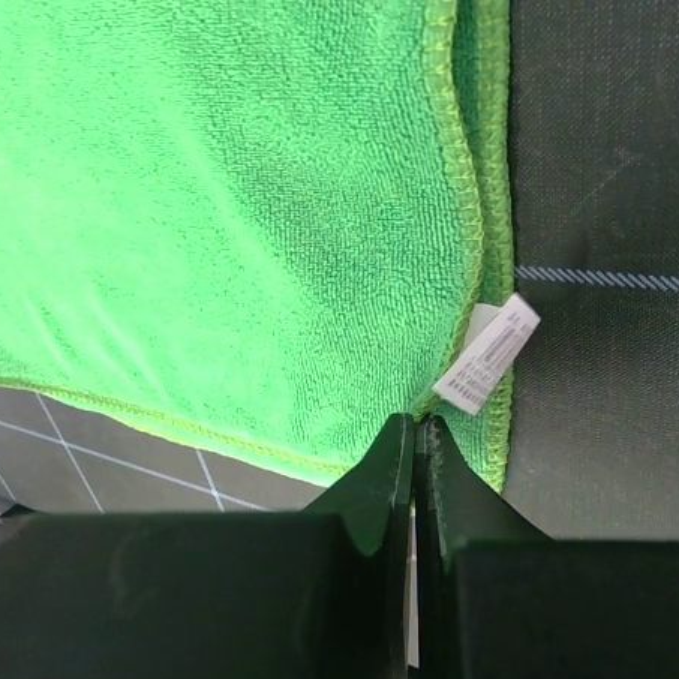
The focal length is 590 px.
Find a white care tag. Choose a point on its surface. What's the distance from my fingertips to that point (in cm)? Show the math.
Where the fingertips would meet: at (415, 430), depth ~ 14.9 cm
White care tag: at (475, 373), depth ~ 13.5 cm
Forward = object depth - fingertip depth = 13.5 - 14.9 = -1.4 cm
Right of the fingertips ~ 1.4 cm
Down from the fingertips ~ -1.5 cm
Total distance = sqrt(forward**2 + right**2 + down**2) = sqrt((-1.4)**2 + 1.4**2 + (-1.5)**2) = 2.5 cm
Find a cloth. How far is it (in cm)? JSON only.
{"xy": [230, 224], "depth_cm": 15.3}
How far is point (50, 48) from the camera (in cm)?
15.3
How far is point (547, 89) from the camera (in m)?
0.11
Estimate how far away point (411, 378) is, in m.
0.15
